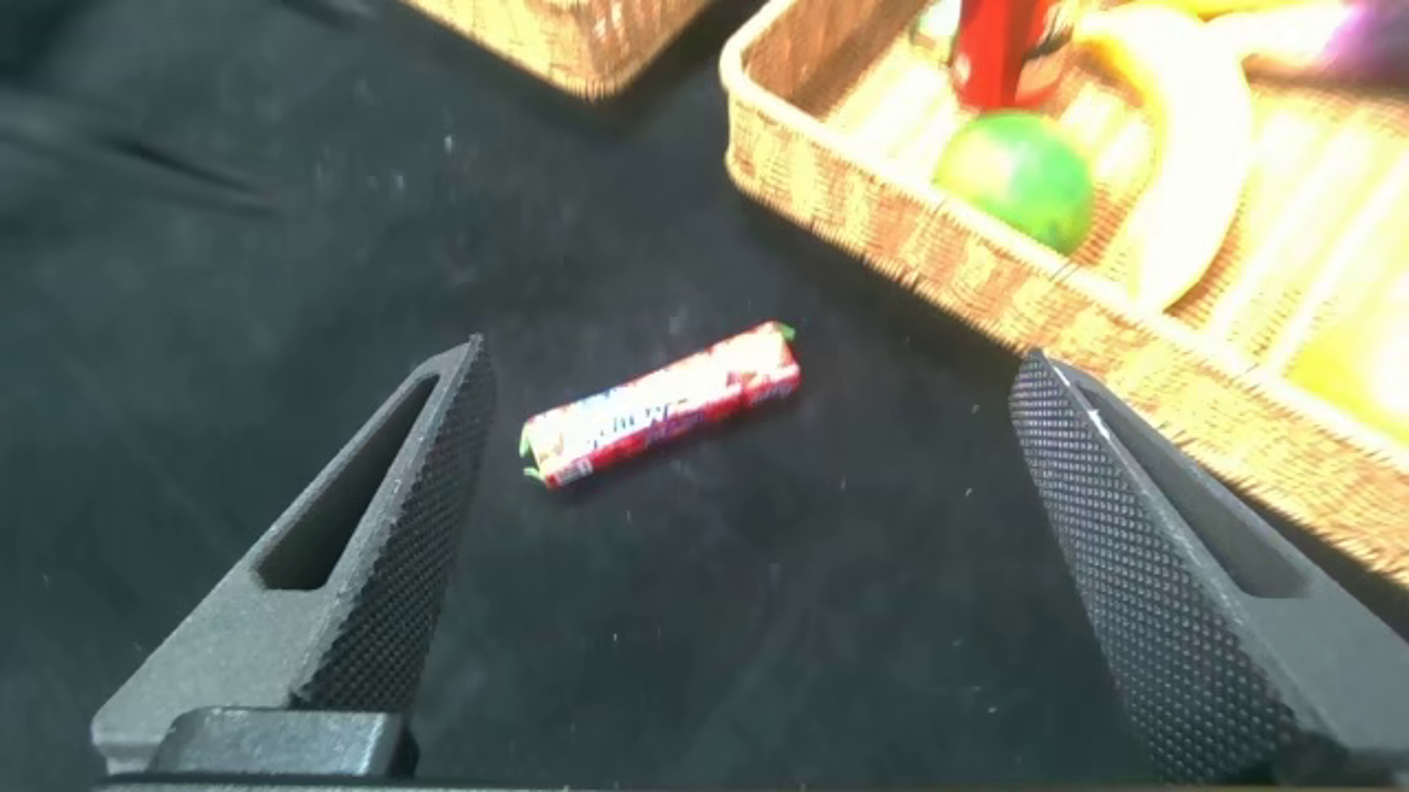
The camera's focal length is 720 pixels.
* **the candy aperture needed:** 31 mm
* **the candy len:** 131 mm
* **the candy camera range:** 324 mm
